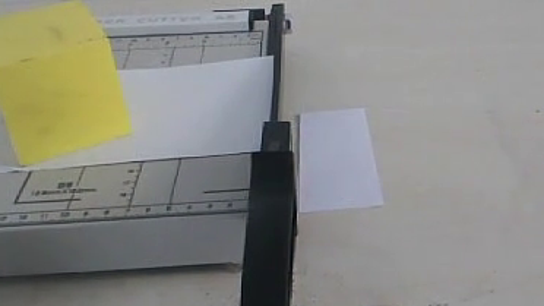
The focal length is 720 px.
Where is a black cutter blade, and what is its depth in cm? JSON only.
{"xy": [272, 207], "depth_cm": 29.8}
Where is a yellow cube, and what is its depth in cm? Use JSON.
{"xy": [51, 81], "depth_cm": 36.7}
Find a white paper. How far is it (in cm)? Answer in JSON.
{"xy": [183, 112], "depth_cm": 42.5}
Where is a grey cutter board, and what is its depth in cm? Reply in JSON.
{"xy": [66, 221], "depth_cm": 34.9}
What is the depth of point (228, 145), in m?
0.396
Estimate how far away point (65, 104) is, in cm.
37.7
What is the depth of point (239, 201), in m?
0.357
